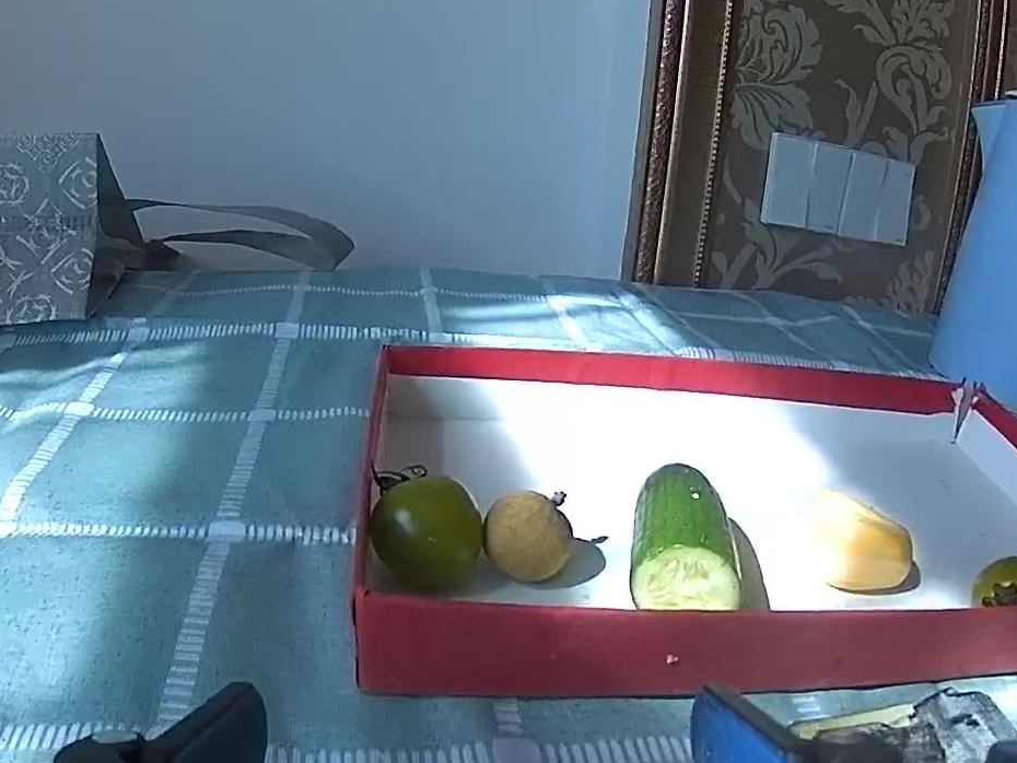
Going to the cucumber after the green round fruit at (424, 526), would the gripper head right or left? Answer: right
Would shifting the cucumber to the left, in the camera's view, reduce its clearance from the small round yellow fruit at (527, 536)? Answer: yes
